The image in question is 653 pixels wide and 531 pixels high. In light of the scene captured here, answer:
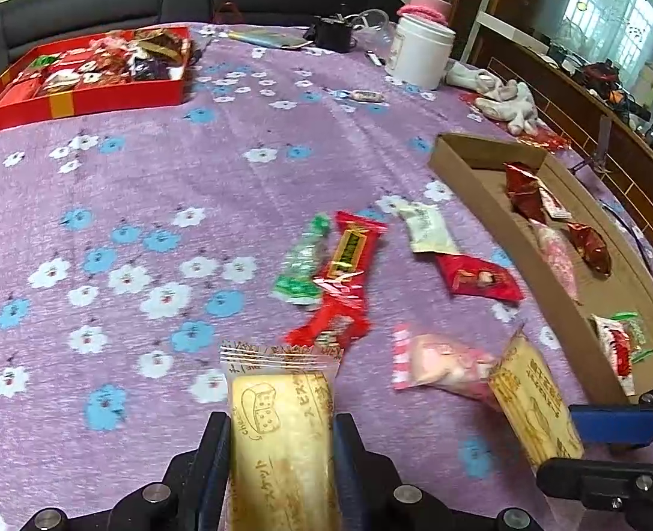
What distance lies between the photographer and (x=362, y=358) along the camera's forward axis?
7.48 inches

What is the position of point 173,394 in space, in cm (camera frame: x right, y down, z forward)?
(-7.1, 5.9, 15.3)

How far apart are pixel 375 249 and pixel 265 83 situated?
0.274 metres

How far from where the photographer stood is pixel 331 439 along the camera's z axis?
0.105 m

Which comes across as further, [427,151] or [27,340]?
[427,151]

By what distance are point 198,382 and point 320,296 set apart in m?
0.078

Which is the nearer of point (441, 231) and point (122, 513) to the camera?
point (122, 513)

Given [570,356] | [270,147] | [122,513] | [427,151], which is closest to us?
[122,513]

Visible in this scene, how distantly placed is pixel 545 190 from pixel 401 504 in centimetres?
40.0

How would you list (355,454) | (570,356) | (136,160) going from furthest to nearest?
(136,160) → (570,356) → (355,454)

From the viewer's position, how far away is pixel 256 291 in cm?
20.2

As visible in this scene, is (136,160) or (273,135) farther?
(273,135)

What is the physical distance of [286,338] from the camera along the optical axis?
176mm

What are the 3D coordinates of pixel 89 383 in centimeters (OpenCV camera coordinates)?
(-11.3, 5.4, 14.4)

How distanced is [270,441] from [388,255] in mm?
166

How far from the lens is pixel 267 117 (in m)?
0.332

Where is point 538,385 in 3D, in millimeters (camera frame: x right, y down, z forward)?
(92, 46, 133)

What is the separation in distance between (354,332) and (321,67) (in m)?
0.408

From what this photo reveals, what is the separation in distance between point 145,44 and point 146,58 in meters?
0.021

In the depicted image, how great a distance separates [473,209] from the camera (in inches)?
11.44

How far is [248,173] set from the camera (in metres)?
0.272

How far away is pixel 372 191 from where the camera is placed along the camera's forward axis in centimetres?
29.0

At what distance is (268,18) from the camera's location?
1223mm
